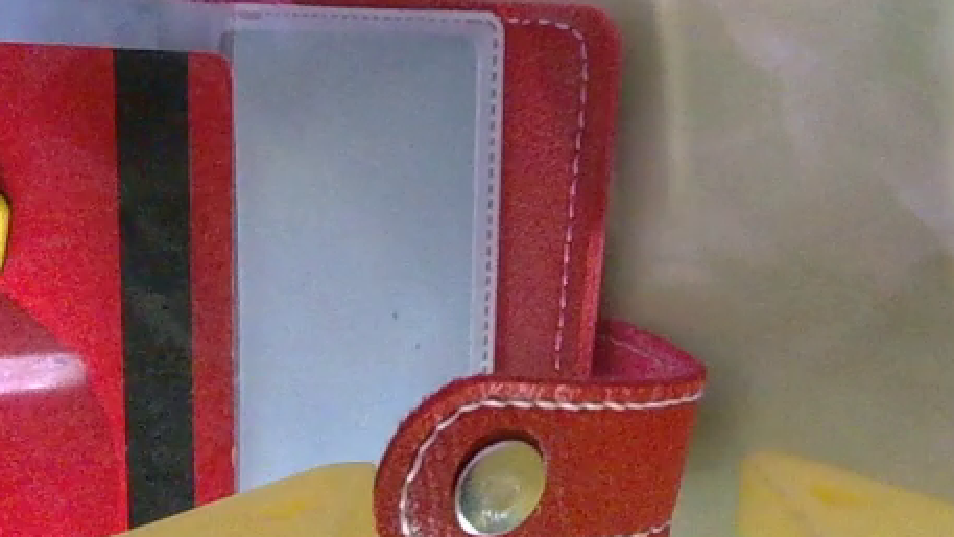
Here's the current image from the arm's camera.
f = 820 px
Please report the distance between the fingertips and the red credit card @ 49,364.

Approx. 90 mm.

